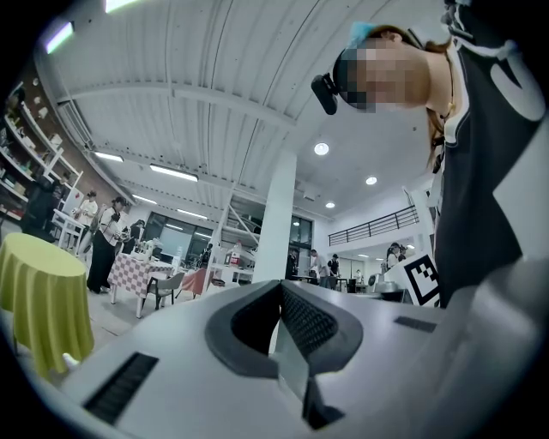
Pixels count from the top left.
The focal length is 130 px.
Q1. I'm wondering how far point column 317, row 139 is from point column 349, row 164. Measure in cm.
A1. 173.5cm

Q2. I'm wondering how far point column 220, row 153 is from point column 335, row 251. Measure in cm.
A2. 774.4cm

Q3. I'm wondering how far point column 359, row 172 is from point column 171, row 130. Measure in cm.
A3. 633.5cm

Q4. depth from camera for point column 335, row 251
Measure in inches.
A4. 291.4in

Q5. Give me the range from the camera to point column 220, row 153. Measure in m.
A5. 2.267m

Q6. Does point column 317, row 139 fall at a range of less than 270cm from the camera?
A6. no

